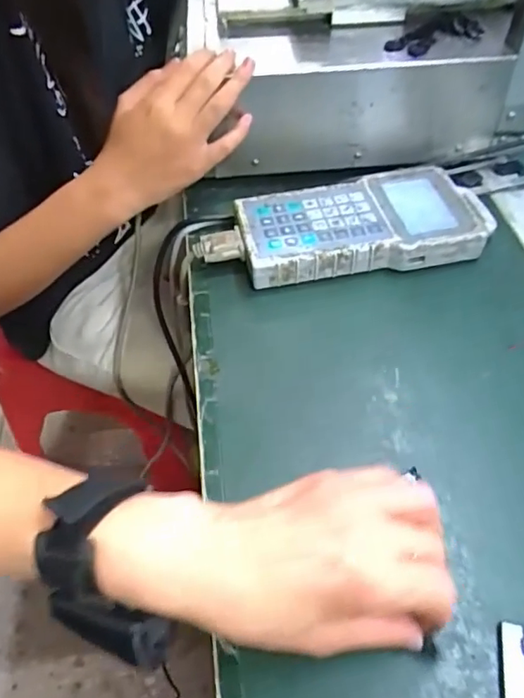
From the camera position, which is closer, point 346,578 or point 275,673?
point 346,578

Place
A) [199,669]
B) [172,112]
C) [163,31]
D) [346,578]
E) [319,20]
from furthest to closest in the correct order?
[199,669] > [163,31] > [319,20] > [172,112] > [346,578]

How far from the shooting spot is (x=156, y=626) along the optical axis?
28.2cm

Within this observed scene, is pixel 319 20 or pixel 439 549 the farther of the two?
pixel 319 20

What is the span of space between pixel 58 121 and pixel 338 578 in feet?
1.61

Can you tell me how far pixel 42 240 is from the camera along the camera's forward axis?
1.697 ft

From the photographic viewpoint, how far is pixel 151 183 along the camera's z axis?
0.49 m

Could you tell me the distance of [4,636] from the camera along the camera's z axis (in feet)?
3.13

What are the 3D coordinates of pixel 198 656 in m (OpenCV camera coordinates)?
(-0.105, 0.509, 0.924)

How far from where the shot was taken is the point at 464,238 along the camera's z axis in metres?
0.47

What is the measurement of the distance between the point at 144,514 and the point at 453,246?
1.104 ft

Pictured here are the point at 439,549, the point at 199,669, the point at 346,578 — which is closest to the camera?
the point at 346,578

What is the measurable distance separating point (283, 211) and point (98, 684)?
2.757 ft

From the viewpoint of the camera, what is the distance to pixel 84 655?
0.94m

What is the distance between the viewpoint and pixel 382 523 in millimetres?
265

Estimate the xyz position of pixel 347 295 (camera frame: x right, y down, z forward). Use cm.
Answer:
(7.1, -4.5, 46.7)

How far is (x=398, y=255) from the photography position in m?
0.47

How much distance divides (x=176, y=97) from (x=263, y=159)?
0.11m

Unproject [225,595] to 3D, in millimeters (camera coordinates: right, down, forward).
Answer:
(-16, 110, 248)

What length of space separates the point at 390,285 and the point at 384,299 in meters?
0.02

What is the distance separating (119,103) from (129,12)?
244 millimetres

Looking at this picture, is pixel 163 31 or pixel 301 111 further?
pixel 163 31

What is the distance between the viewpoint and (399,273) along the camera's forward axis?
18.96 inches
